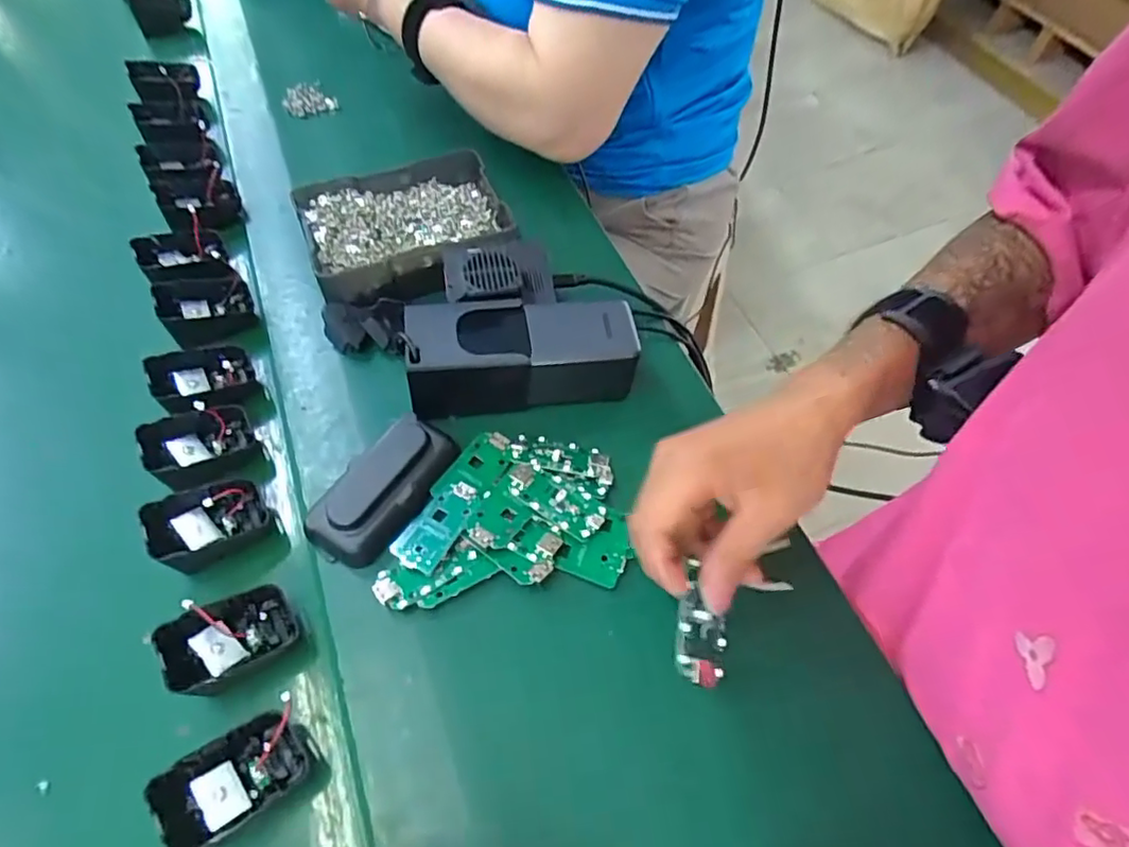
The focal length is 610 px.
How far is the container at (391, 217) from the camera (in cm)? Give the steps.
Opposite edges: (310, 257), (509, 211)
Real size ≈ 16.9 cm
Size in pixels = √((509 − 310)² + (257 − 211)²) = 204 px
Distance from the camera = focal length × real size / size in pixels = 610 × 16.9 / 204 = 50.5 cm
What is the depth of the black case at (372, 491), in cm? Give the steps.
Opposite edges: (436, 427), (328, 555)
Real size ≈ 10.7 cm
Size in pixels = √((436 − 328)² + (555 − 427)²) = 167 px
Distance from the camera = focal length × real size / size in pixels = 610 × 10.7 / 167 = 39.1 cm
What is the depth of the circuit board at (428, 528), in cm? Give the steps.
Opposite edges: (475, 487), (404, 567)
Real size ≈ 6.7 cm
Size in pixels = √((475 − 404)² + (567 − 487)²) = 107 px
Distance from the camera = focal length × real size / size in pixels = 610 × 6.7 / 107 = 38.2 cm
